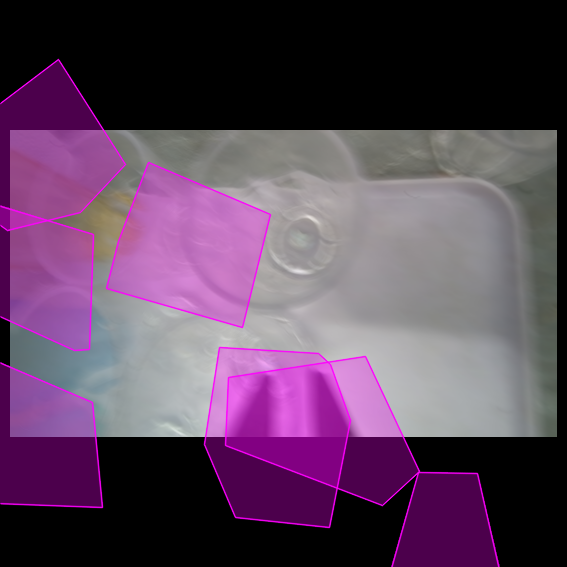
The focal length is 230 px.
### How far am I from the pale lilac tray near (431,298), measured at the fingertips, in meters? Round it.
0.12

